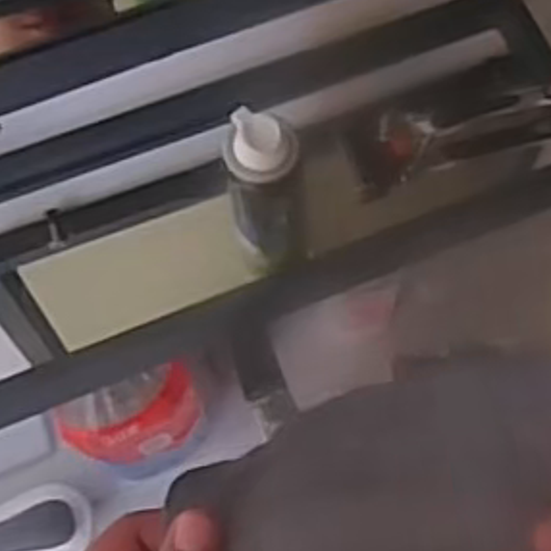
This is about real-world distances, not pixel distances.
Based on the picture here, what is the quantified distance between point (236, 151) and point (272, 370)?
209 millimetres

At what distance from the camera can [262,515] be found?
1.365 ft

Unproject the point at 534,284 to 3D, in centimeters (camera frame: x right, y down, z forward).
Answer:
(19.7, 0.7, 80.5)

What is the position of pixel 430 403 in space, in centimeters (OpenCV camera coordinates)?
(6.0, 4.9, 41.6)

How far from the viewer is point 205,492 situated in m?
0.430

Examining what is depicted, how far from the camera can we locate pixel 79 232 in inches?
25.22

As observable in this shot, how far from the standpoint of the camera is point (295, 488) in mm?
415

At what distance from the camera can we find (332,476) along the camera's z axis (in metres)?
0.412

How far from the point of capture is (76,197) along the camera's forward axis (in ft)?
2.080

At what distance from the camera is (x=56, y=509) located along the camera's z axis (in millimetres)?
729

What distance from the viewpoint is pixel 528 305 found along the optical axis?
2.648 ft

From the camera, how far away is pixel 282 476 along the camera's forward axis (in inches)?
16.57

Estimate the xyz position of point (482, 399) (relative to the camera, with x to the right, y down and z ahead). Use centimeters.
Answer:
(8.1, 4.9, 41.9)
